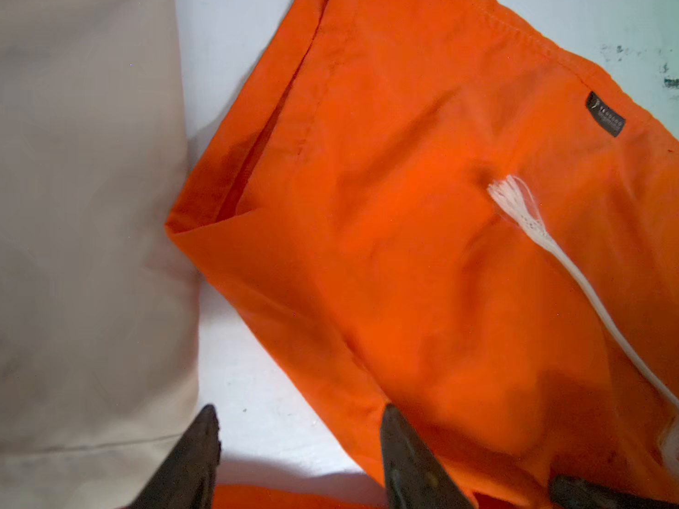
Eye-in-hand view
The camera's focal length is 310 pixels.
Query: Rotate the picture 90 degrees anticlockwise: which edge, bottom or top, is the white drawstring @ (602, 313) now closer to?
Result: top
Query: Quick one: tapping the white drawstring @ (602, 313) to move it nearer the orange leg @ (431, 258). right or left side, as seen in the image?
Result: right
